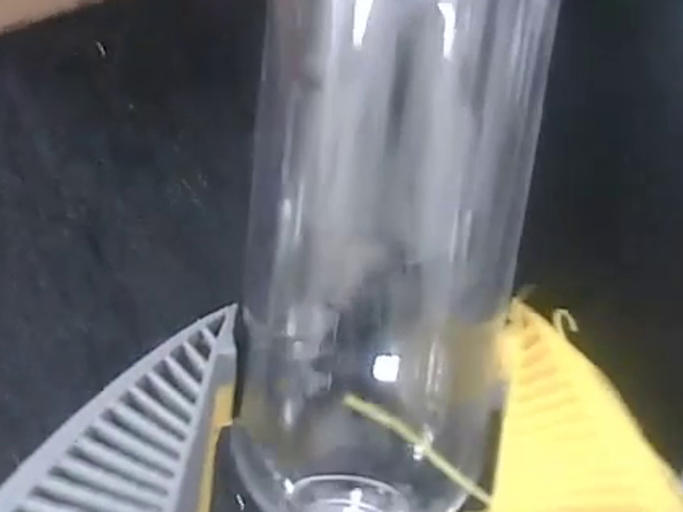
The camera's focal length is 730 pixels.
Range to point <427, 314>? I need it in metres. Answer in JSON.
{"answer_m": 0.106}

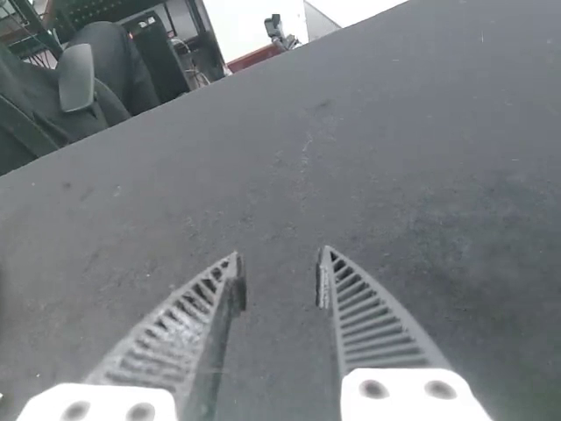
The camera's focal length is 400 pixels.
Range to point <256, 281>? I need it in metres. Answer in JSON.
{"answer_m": 0.251}

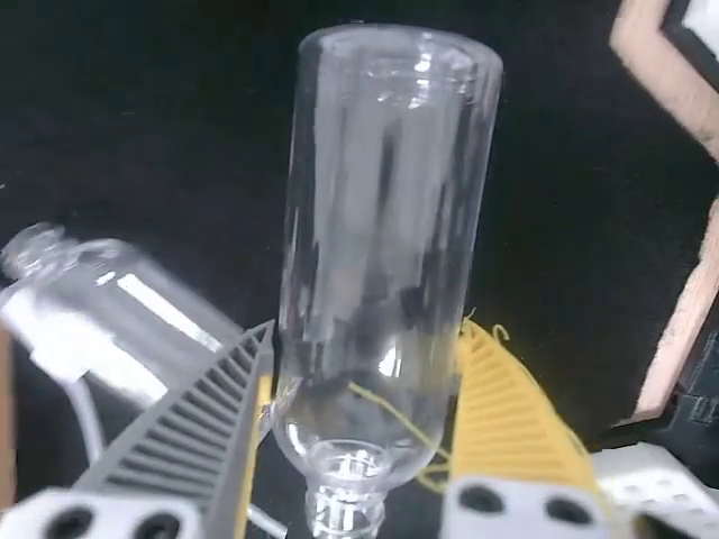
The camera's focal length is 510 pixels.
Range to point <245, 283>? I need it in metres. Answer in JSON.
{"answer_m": 0.210}

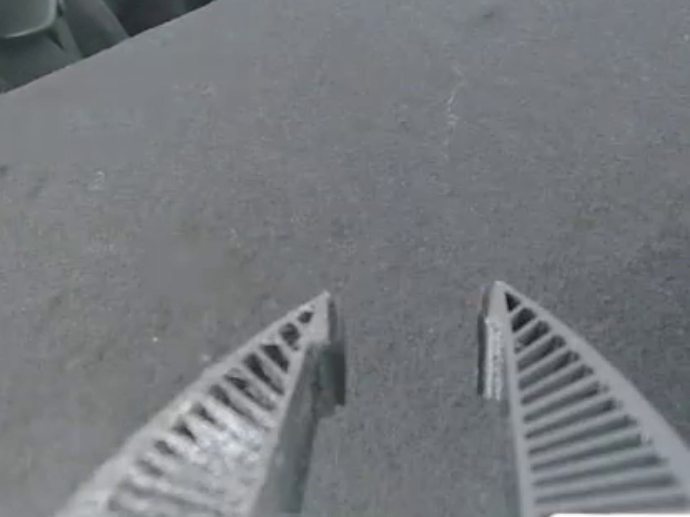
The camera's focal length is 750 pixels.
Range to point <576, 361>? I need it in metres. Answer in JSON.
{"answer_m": 0.115}

